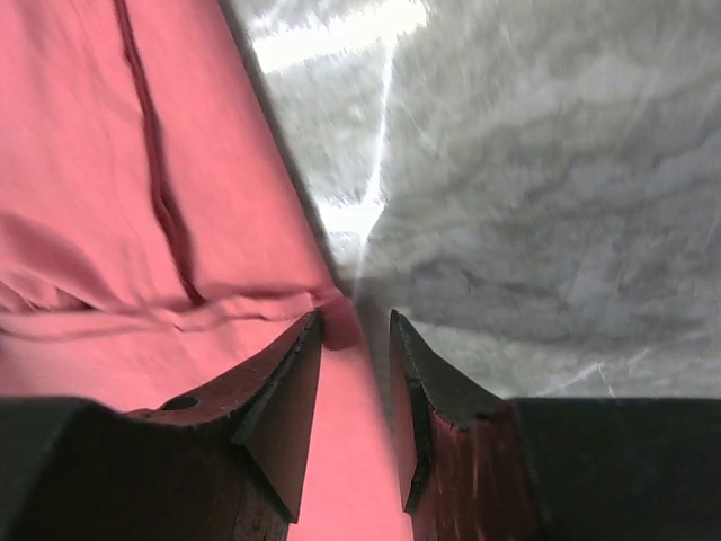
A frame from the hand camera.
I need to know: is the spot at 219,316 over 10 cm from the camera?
Yes.
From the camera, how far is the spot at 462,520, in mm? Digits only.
54
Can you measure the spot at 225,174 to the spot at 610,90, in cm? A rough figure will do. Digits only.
12
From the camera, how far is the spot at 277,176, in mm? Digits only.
143
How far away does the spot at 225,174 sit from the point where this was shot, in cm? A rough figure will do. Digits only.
15
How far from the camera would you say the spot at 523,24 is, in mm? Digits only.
105
